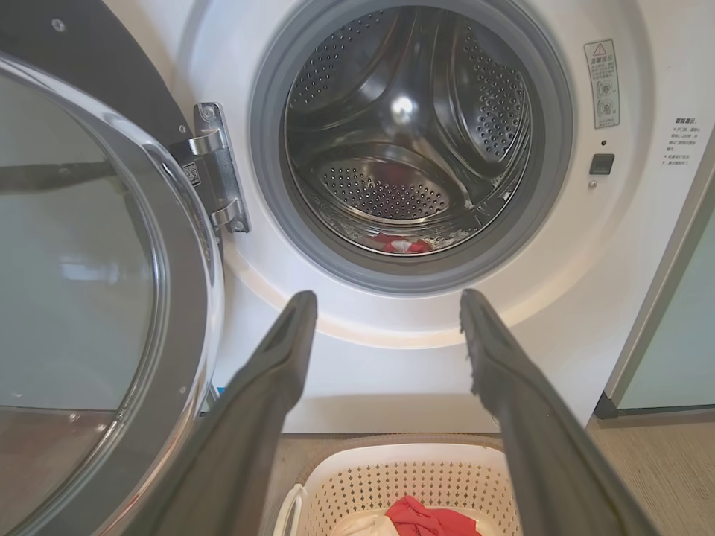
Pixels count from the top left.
Point (144, 231) — depth? Measure in cm.
Answer: About 29.8 cm.
how far apart point (485, 147) and point (144, 231)
Measure in cm.
Answer: Looks like 33.9 cm.
depth from camera for point (485, 147)
Measure in cm.
Answer: Somewhere near 39.7 cm.
From this vantage point, how far off is point (322, 225)? Measure in cm.
Answer: It's 46.6 cm away.
Depth-wise, point (650, 167) or point (203, 278): which comes first?
Answer: Point (203, 278), I think.
Can you tell me which is farther away, point (596, 430) or point (468, 503)?
Answer: point (596, 430)
